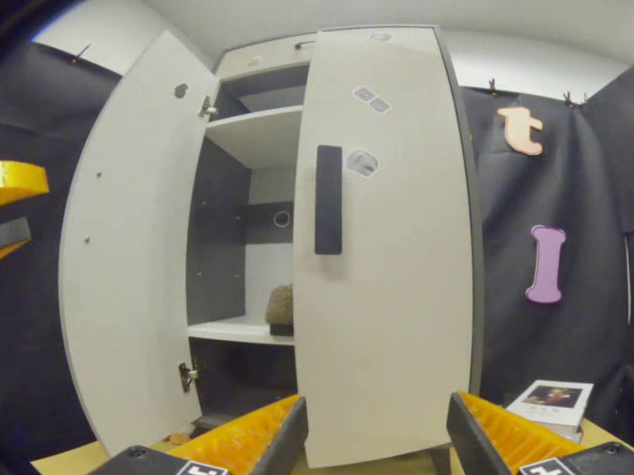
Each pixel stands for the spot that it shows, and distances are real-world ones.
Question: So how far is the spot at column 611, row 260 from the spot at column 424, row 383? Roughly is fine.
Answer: 996 millimeters.

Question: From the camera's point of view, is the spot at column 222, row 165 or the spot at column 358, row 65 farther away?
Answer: The spot at column 222, row 165.

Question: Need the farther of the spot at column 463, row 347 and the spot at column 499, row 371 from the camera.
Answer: The spot at column 499, row 371.

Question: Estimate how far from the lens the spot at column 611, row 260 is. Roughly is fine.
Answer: 702 millimeters.

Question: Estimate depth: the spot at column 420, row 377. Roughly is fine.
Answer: 341 millimeters.

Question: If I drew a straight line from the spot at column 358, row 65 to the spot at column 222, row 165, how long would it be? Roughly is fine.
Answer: 385 millimeters.

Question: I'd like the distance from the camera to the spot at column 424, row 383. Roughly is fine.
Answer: 339 millimeters.

